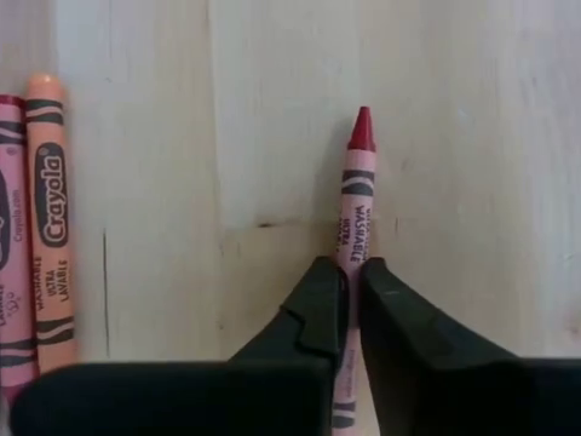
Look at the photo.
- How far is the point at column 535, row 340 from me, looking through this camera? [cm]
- 10.2 cm.
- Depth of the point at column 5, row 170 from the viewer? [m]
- 0.110 m.
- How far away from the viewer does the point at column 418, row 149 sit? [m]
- 0.104 m.
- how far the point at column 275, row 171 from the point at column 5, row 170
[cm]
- 7.2 cm.
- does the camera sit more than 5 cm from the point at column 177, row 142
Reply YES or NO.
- YES.
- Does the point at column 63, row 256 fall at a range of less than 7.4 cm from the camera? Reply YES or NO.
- NO.
